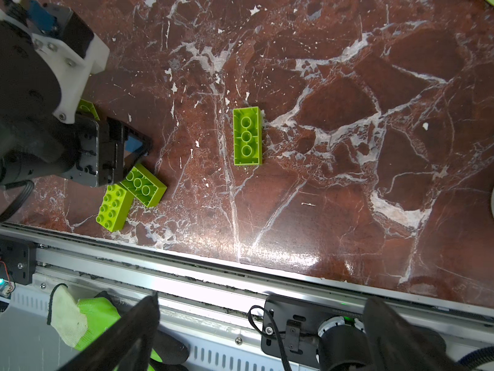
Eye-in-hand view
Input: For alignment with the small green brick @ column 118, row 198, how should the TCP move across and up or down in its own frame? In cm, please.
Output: Go 19.7 centimetres to the left and 6.2 centimetres down.
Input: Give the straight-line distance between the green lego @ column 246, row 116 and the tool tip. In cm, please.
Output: About 20.5 centimetres.
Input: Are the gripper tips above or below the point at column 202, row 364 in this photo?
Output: In the photo, the gripper tips are above the point at column 202, row 364.
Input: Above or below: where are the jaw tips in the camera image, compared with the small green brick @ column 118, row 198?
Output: The jaw tips appear below the small green brick @ column 118, row 198 in the camera image.
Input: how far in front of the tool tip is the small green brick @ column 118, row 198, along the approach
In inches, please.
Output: 8.0 inches more.
